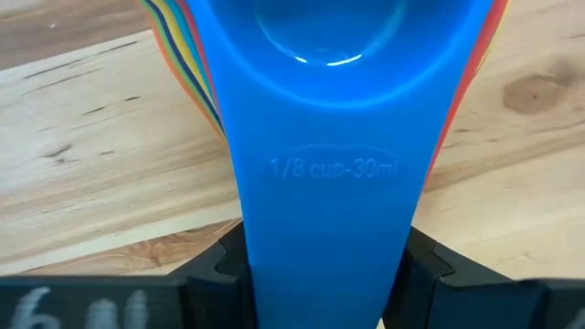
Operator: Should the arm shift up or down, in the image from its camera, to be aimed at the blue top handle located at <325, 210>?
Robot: up
